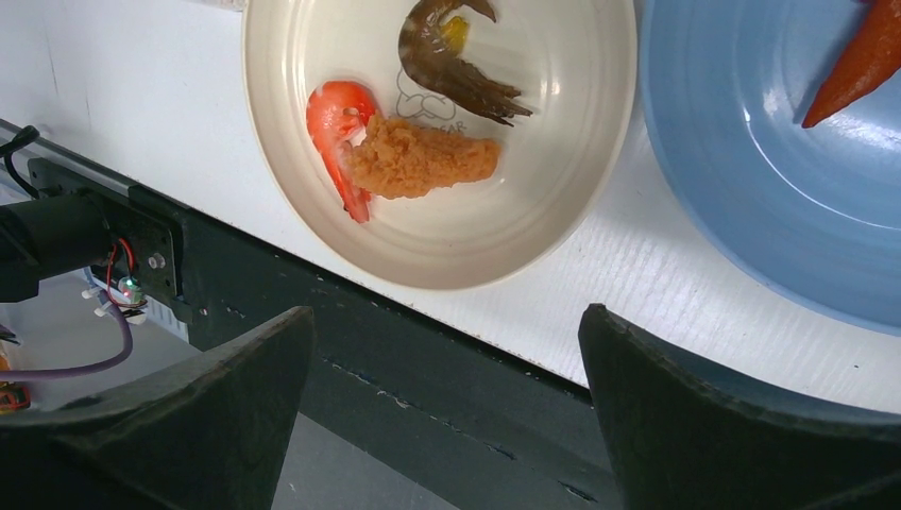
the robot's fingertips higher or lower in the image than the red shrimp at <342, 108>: Lower
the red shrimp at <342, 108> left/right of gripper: Left
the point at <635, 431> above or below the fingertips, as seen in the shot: Below
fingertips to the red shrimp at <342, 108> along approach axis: 0.133m
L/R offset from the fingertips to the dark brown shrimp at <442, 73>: Left 0.003m
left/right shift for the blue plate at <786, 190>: Right 0.128m
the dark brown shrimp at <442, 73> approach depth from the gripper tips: 0.119m
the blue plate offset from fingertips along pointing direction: 0.047m
